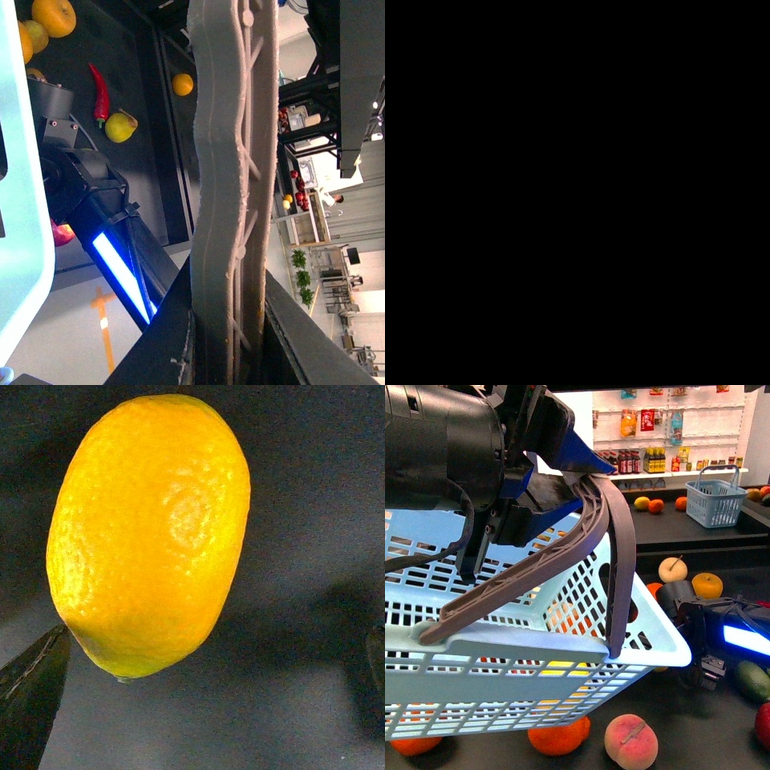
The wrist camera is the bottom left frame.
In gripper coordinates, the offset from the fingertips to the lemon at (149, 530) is 1.6 centimeters left, 3.3 centimeters up and 0.0 centimeters back.
